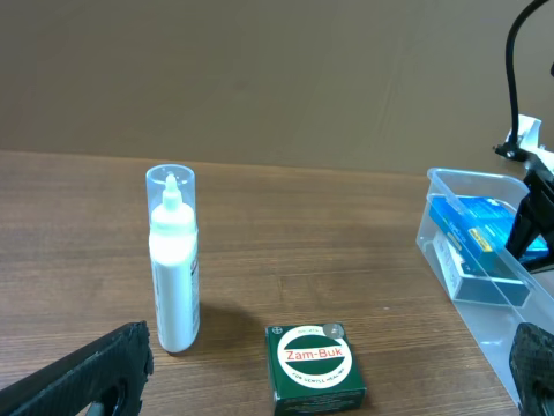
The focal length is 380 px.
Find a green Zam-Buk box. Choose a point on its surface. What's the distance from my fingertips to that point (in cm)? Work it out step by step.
Where the fingertips would meet: at (330, 342), depth ≈ 9.5 cm
Green Zam-Buk box: at (317, 386), depth ≈ 25.6 cm
Ahead = object depth - fingertip depth = 25.6 - 9.5 = 16.1 cm
Right of the fingertips ≈ -1.0 cm
Down from the fingertips ≈ 8.8 cm
Straight-line distance = √(ahead² + right² + down²) = √(16.1² + (-1.0)² + 8.8²) = 18.4 cm
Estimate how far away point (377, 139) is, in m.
0.638
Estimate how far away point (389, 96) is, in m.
0.602
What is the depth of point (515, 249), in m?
0.343
